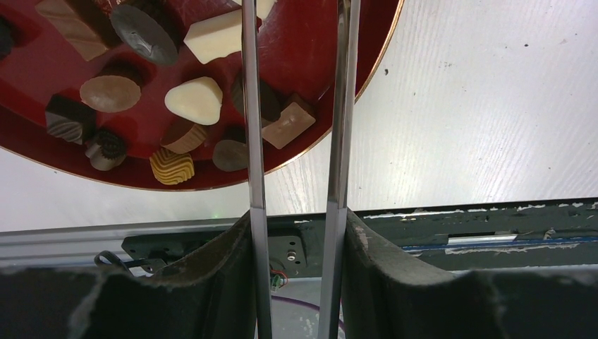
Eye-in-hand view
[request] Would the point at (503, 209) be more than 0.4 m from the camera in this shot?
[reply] no
